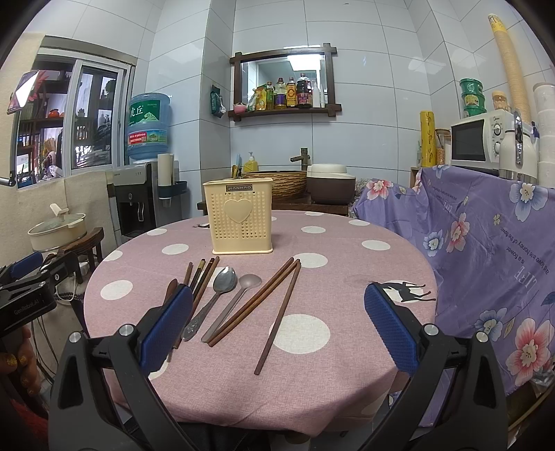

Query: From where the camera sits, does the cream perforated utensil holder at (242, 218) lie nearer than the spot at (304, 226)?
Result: Yes
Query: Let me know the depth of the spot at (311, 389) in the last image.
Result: 14.6 cm
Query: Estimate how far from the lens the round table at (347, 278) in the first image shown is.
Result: 34.0 cm
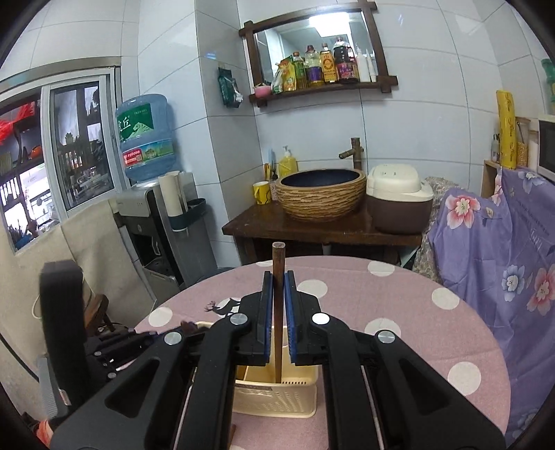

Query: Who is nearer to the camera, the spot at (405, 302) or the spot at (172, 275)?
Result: The spot at (405, 302)
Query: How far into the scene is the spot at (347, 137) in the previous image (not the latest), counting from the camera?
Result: 126.9 cm
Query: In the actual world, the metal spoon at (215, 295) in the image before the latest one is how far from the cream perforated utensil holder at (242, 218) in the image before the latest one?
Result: 18.0 cm
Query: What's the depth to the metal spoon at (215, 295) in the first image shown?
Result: 29.3 cm
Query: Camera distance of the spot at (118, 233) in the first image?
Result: 103.3 cm
